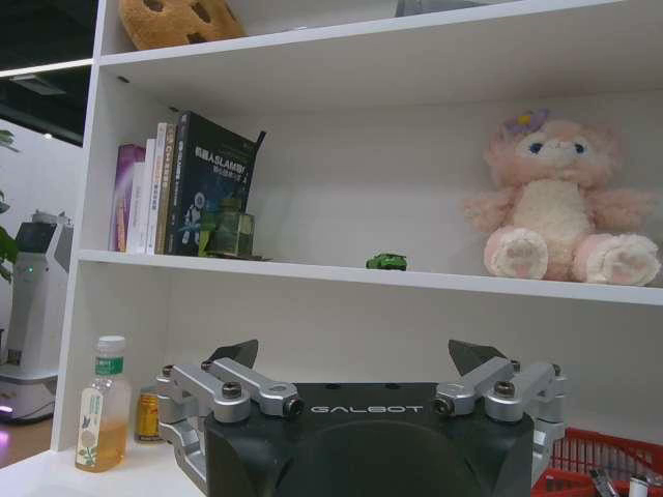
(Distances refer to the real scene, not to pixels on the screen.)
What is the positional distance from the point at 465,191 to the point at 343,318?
1.080 feet

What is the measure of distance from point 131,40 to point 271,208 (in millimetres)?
414

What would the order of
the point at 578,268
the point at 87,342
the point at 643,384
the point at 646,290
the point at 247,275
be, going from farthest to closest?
the point at 247,275 → the point at 87,342 → the point at 643,384 → the point at 578,268 → the point at 646,290

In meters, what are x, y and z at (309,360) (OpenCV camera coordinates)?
(-0.046, 0.211, 0.808)

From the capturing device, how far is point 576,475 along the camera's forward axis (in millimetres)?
487

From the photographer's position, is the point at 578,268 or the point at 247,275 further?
the point at 247,275

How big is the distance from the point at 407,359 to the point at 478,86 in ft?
1.617

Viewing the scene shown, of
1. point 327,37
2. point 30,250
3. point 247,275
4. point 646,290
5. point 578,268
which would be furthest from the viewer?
point 30,250

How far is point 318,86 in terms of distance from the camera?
73.2 cm

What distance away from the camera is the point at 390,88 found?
2.344ft

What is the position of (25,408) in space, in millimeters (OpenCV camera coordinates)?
(-1891, 949, 2499)

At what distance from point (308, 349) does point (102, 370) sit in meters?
0.359

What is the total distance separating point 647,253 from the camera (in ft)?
1.504

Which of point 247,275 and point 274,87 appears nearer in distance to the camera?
point 274,87

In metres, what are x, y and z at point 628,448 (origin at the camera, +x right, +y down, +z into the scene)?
(0.452, 0.297, 0.618)

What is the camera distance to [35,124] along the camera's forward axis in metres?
6.398

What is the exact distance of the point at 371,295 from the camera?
0.776 m

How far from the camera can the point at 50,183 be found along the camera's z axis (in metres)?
3.921

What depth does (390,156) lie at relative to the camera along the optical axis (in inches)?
30.91

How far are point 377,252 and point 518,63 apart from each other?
383 millimetres

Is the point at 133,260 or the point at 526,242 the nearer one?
the point at 526,242

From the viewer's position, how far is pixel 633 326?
64.0 centimetres

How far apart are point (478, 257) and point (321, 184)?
13.10 inches
